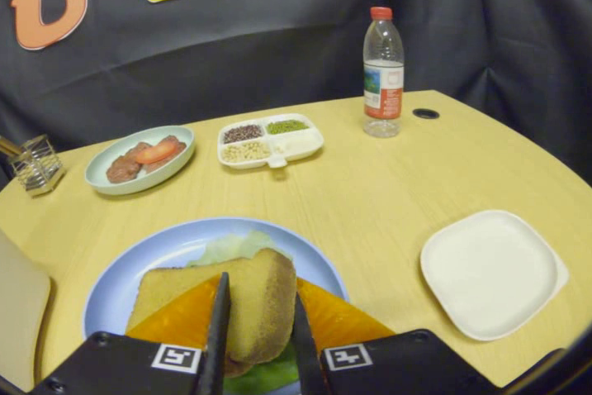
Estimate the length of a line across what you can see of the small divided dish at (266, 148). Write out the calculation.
Actual size ≈ 16.5 cm
Opposite edges: (217, 152), (320, 133)
Size in pixels = sqrt((320 - 217)^2 + (152 - 133)^2) = 105 px
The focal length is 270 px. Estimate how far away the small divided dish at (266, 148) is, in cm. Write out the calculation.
Depth = focal length * actual size / size in pixels = 270 * 16.5 / 105 = 42.4 cm
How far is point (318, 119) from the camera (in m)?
0.499
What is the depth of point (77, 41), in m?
0.517
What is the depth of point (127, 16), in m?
0.521
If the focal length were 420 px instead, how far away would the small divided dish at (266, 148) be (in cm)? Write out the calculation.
Depth = focal length * actual size / size in pixels = 420 * 16.5 / 105 = 66.0 cm
